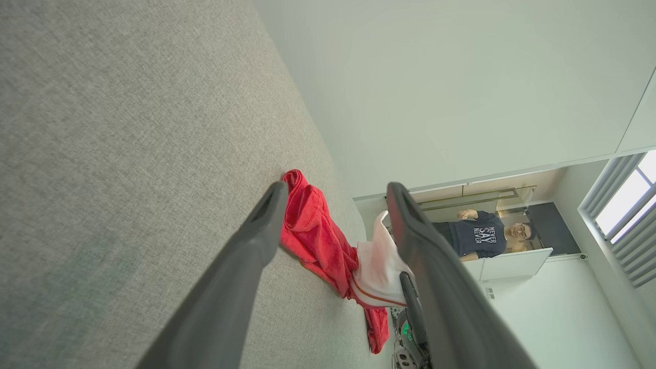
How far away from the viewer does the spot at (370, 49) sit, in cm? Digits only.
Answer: 62.4
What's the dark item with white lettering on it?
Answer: A T-shirt
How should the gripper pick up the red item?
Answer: Pinch a raised fold of the red fabric and lift slowly so it doesn't drag the white cloth along.
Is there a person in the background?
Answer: Yes, one wearing glasses.
